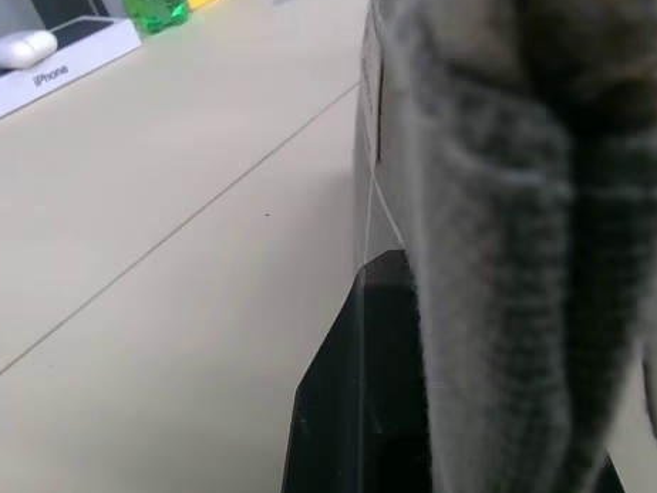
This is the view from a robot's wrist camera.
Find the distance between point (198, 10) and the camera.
0.575 metres

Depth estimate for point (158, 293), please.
0.217 metres

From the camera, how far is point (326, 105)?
0.303 metres

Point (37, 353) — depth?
0.209 metres

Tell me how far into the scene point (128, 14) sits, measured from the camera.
0.542 metres

